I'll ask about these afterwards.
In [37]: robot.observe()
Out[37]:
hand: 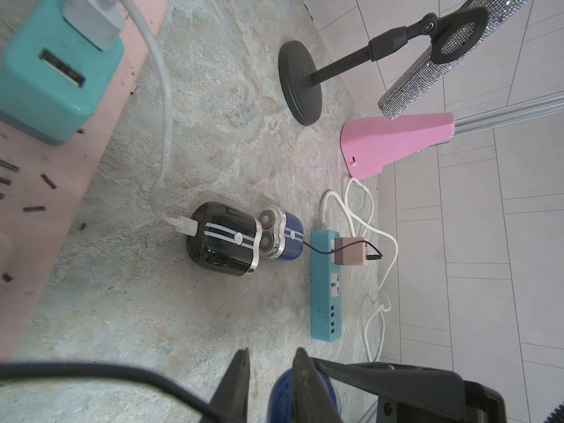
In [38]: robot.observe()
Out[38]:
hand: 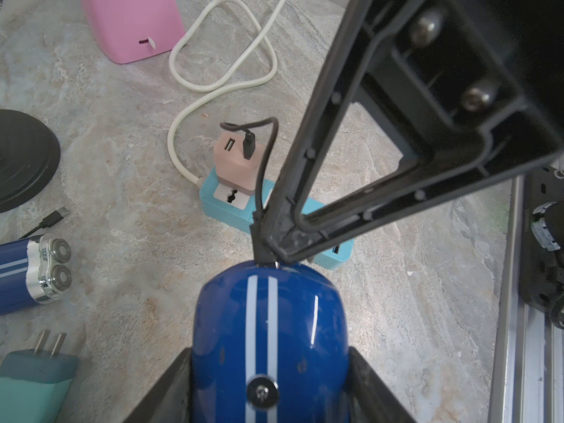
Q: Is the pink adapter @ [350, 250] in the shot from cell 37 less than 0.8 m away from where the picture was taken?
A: yes
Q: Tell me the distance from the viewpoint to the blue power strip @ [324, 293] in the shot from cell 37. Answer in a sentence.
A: It's about 0.347 m away.
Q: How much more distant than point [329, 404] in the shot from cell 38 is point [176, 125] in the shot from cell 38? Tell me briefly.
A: by 0.204 m
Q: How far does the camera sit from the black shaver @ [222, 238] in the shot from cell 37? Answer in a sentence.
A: The black shaver @ [222, 238] in the shot from cell 37 sits about 0.190 m away.
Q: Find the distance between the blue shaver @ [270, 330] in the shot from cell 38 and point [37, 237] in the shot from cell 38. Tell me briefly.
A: Around 0.230 m.
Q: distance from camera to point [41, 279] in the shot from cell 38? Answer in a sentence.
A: That's 0.177 m.
